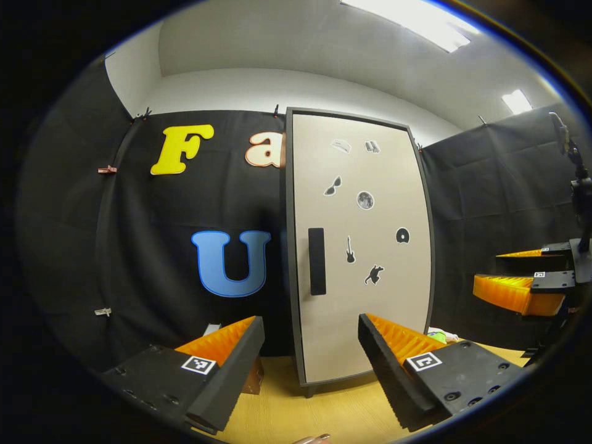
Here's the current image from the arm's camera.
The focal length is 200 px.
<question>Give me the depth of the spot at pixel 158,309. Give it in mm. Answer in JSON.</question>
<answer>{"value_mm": 612}</answer>
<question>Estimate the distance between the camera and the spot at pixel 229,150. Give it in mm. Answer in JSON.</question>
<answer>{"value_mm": 821}</answer>
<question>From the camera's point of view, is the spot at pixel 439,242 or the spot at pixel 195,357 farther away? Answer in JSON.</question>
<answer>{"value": "spot at pixel 439,242"}</answer>
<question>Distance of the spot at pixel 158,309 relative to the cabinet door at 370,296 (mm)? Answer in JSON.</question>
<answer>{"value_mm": 824}</answer>
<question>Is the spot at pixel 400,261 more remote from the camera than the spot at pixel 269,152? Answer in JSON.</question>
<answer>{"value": false}</answer>
